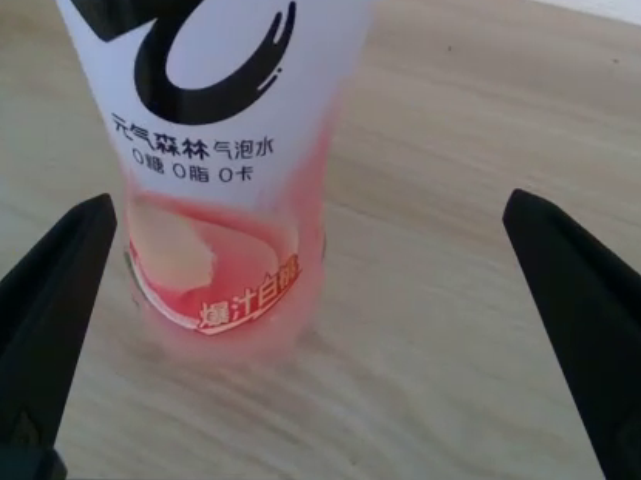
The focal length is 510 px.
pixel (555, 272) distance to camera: 0.110 m.
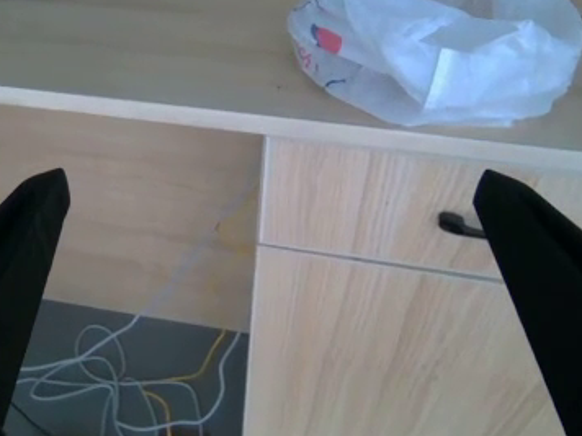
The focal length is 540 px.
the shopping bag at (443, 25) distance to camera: 0.347 m.
